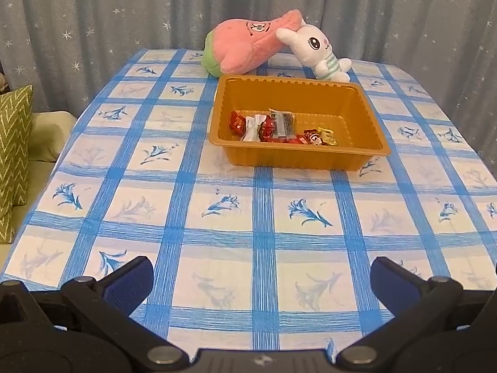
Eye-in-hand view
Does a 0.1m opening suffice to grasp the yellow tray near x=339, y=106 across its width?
No
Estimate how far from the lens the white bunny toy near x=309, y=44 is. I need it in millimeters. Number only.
660
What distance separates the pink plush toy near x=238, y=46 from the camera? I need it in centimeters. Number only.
66.6
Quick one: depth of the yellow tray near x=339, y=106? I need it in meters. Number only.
0.628
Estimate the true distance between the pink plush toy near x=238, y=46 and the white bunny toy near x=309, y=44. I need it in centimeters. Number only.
15.2
